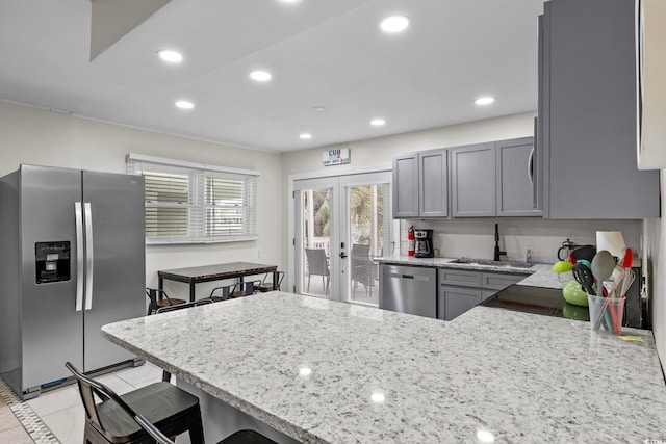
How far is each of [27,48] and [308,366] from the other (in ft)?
9.15

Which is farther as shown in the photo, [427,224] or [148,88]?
[427,224]

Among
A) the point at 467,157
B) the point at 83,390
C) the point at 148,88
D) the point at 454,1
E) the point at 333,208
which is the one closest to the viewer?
the point at 83,390

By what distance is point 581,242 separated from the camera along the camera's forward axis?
3.73m

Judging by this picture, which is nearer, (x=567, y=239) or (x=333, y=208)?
(x=567, y=239)

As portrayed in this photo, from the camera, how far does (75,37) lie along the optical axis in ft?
7.49

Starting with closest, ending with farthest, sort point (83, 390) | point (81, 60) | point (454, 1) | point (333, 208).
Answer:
1. point (83, 390)
2. point (454, 1)
3. point (81, 60)
4. point (333, 208)

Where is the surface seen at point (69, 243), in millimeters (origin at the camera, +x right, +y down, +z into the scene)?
(-2190, 181, 3107)

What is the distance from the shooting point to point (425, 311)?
4.06m

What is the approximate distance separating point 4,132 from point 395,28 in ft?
11.9

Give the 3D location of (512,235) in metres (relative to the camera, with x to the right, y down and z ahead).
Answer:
(2.00, 0.15, 4.16)

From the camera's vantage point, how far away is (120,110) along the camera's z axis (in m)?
3.83

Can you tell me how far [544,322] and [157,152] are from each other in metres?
4.54

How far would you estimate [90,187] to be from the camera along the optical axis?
322cm

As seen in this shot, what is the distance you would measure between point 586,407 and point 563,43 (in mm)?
1116

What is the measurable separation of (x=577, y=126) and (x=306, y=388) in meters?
1.18

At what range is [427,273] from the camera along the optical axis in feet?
13.3

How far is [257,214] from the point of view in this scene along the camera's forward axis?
5.83 meters

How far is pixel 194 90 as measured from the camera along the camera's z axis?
330cm

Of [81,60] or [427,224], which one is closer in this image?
[81,60]

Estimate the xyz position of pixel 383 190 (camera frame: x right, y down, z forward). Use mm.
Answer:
(693, -429, 5141)

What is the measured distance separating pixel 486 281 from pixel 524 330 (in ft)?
7.72

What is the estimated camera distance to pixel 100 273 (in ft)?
10.7
